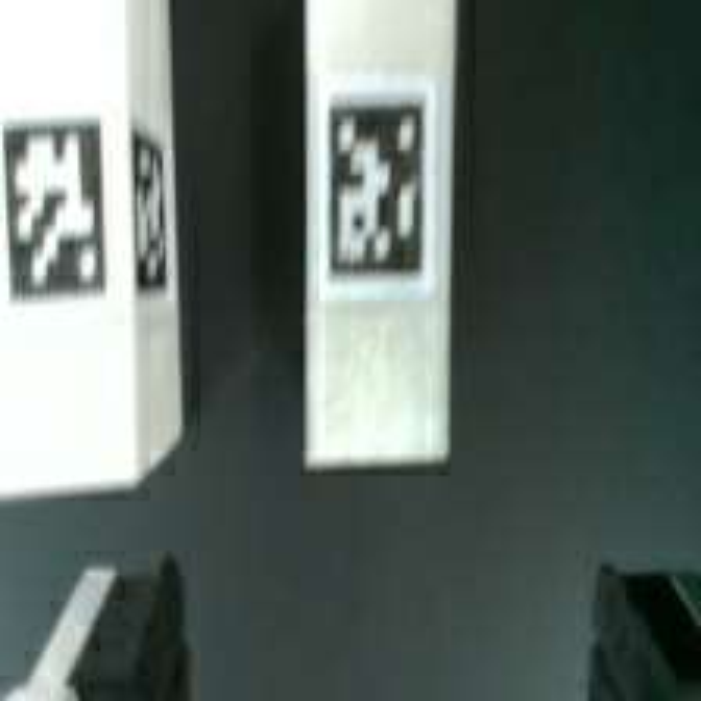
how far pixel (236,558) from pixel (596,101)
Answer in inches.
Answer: About 4.9 inches apart.
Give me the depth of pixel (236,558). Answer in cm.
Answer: It's roughly 14.0 centimeters from the lens.
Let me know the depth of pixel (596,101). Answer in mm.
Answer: 138 millimeters, roughly.
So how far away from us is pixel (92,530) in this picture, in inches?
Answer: Estimated at 5.4 inches.
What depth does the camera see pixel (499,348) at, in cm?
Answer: About 14.1 centimeters.
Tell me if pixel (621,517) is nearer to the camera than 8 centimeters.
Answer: nope
